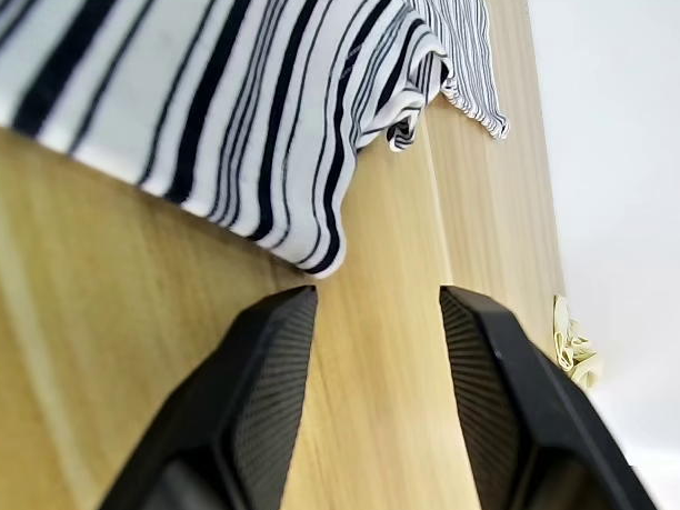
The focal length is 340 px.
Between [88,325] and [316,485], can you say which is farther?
[316,485]

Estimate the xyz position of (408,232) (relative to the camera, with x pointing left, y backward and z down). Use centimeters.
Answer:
(-3.4, -16.9, -1.1)

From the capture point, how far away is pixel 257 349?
63mm

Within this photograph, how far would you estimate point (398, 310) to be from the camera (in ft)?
0.517

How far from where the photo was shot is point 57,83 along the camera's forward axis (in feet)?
0.234

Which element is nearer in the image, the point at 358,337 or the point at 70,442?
the point at 70,442

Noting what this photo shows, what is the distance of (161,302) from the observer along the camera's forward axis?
7.9 cm

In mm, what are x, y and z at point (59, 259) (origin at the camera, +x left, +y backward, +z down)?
(58, -70, 1)

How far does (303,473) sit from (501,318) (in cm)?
8.0

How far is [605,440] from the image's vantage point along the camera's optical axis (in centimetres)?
5.1

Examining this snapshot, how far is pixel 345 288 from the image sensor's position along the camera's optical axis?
12.6cm

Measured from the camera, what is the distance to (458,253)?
220 mm

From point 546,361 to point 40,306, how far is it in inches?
3.95

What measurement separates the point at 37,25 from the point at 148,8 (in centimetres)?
2.4

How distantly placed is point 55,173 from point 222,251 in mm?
38

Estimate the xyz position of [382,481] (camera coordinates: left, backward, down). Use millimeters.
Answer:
(-17, -134, 93)

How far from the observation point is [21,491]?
0.065m

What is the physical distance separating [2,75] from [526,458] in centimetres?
11.7

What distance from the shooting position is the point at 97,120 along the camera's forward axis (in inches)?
2.97

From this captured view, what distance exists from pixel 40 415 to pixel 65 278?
2.9 centimetres
